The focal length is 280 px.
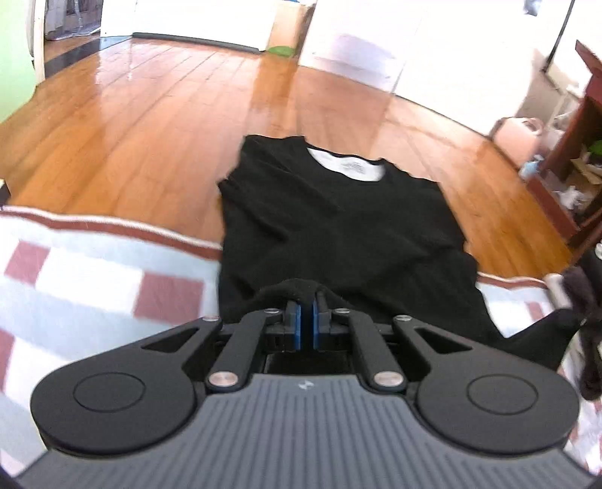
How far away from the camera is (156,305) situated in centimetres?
24.1

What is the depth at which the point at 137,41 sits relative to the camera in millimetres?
846

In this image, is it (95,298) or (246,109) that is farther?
(246,109)

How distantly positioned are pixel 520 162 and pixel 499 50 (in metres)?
0.592

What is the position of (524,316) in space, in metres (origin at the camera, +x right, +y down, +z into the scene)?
(0.406, 0.142, 0.382)

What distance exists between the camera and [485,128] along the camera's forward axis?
1.229 metres

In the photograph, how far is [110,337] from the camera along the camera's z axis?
0.200 meters

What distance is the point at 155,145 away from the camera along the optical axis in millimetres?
398

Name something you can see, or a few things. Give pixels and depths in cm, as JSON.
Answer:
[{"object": "white inner neck label", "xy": [347, 165], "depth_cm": 49.7}, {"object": "glossy wooden floor", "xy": [131, 124], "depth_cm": 41.9}, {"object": "black T-shirt", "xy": [338, 225], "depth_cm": 36.6}]

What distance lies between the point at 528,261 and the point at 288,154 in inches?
23.71

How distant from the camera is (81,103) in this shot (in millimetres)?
432

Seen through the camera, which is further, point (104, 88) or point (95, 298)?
point (104, 88)

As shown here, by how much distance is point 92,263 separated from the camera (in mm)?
240

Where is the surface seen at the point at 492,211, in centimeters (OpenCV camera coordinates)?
(49.2, -7.1, 60.8)

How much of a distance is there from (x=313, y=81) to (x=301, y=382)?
3.168 feet

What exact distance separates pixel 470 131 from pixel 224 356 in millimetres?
1513

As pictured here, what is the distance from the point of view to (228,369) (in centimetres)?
6.6

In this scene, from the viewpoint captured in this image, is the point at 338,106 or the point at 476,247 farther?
the point at 338,106
